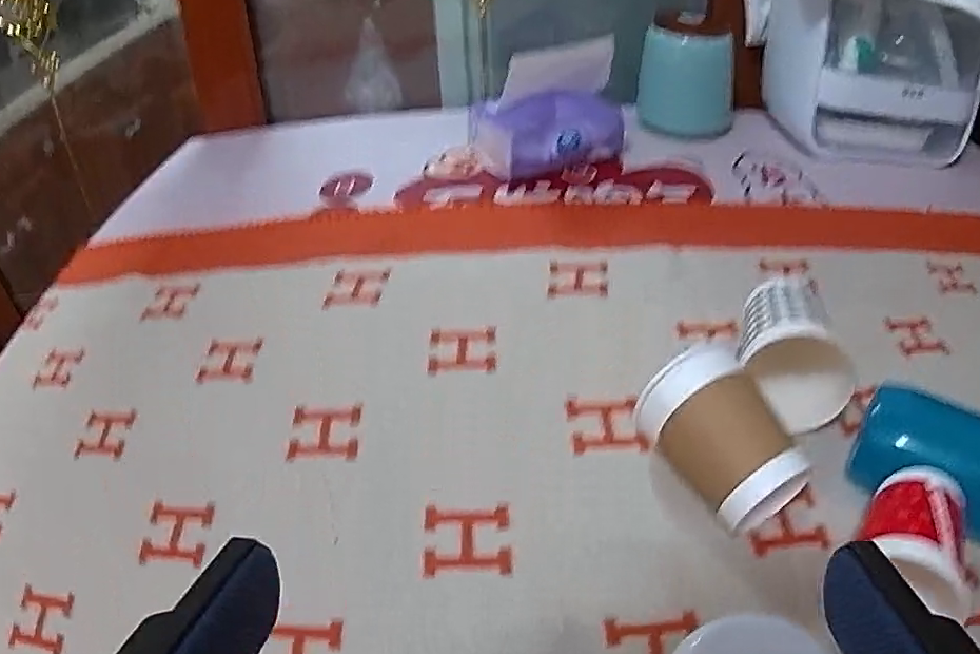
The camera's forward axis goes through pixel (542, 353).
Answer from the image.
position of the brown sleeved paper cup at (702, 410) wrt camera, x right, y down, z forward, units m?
[0.080, 0.024, 0.320]
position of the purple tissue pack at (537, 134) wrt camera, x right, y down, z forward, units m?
[-0.006, -0.222, 0.607]
